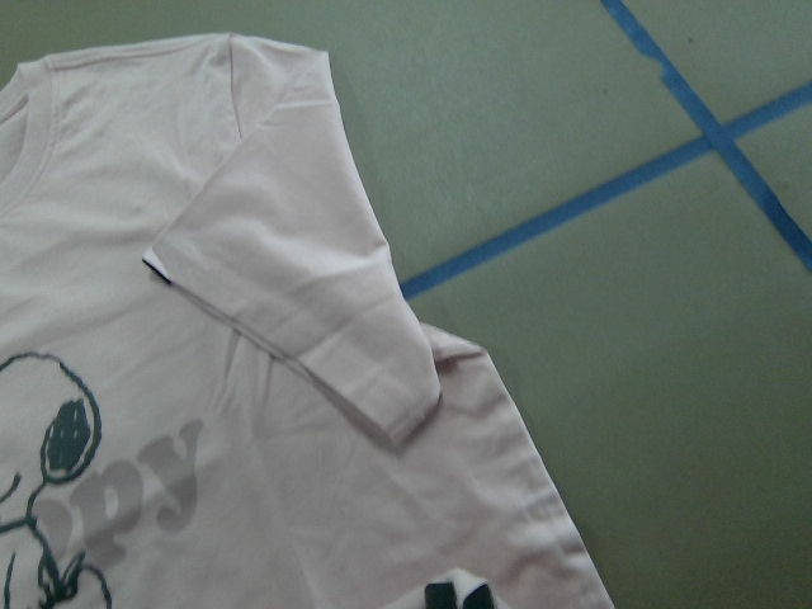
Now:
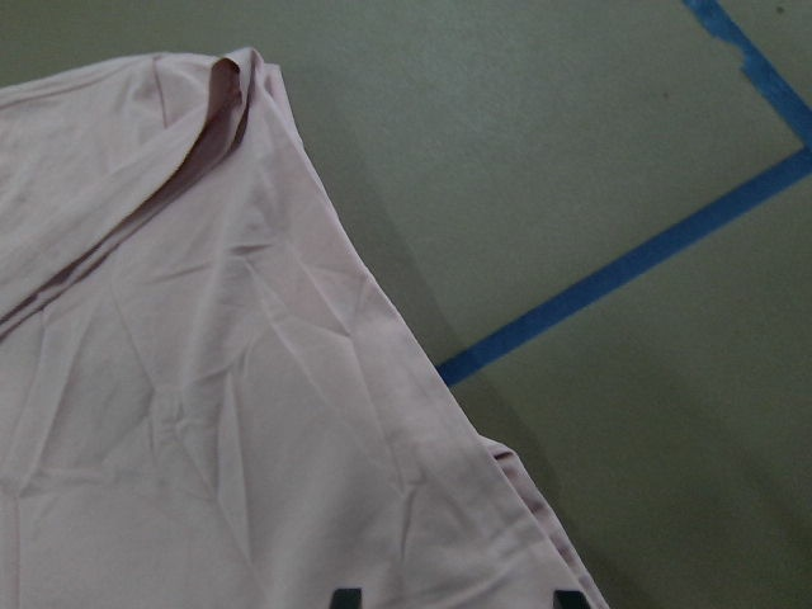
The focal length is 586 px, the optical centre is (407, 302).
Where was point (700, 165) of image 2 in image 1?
[626, 141]
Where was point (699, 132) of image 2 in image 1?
[627, 118]
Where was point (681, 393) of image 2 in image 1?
[597, 300]
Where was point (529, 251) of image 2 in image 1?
[493, 193]
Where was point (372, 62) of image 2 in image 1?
[390, 53]
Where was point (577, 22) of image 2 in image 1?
[546, 37]
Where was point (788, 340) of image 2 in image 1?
[679, 266]
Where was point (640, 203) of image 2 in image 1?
[579, 164]
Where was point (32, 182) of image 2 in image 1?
[111, 119]
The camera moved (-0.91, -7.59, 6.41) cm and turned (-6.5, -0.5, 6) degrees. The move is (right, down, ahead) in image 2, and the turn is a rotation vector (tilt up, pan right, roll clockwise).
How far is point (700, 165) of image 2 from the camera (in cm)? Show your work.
Match in image 1: (626, 141)
Lens distortion: small
Corrected for the turn = (626, 141) rotated by (6.5, 0.5, -6) degrees = (619, 43)
Shift in y = 43 − 165 = -122 px
Pixels from centre = 43 − 302 = -259 px
Depth = (focal length × move down − pixels from centre × move ahead) / shift = (586 × (-7.59) − (-259) × 6.41) / (-122) = (-4447.74 − (-1660.19)) / (-122) = -2787.55 / (-122) = 22.8 cm
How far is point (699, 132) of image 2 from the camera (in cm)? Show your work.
Match in image 1: (627, 118)
Lens distortion: small
Corrected for the turn = (627, 118) rotated by (6.5, 0.5, -6) degrees = (618, 17)
Shift in y = 17 − 132 = -115 px
Pixels from centre = 17 − 302 = -285 px
Depth = (focal length × move down − pixels from centre × move ahead) / shift = (586 × (-7.59) − (-285) × 6.41) / (-115) = (-4447.74 − (-1826.85)) / (-115) = -2620.89 / (-115) = 22.8 cm
